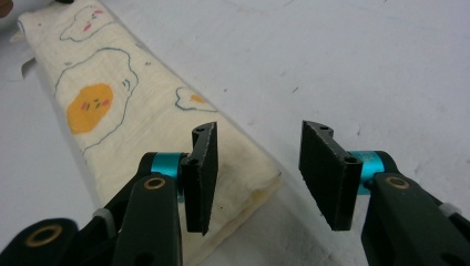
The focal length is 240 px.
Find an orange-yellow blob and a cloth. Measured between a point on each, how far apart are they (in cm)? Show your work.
Orange-yellow blob: pixel (89, 108), depth ≈ 17.3 cm
Cloth: pixel (134, 111), depth ≈ 15.4 cm
Gap across the image ≈ 4.1 cm
Depth gap = 17.3 − 15.4 = 1.9 cm
Distance = √(gap across the image² + depth gap²) = √(4.1² + 1.9²) = 4.5 cm
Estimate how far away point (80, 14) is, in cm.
24.0
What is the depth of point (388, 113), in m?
0.118
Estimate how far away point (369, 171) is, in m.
0.073
